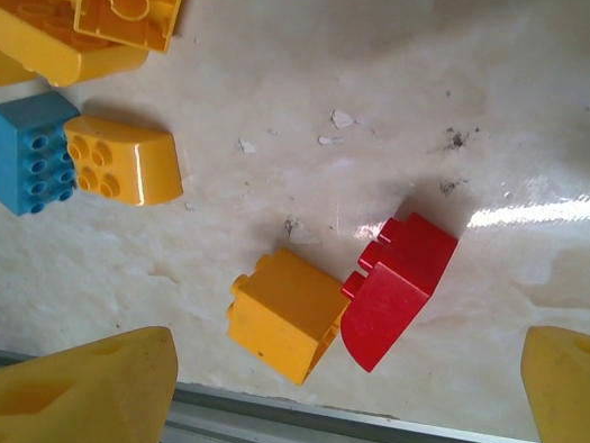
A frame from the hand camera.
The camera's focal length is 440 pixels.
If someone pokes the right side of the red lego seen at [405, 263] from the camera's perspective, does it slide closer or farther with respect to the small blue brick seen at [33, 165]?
closer
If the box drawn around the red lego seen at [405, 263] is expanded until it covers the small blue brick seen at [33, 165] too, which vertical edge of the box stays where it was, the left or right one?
right
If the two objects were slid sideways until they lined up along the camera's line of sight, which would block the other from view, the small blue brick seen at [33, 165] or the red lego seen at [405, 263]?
the red lego
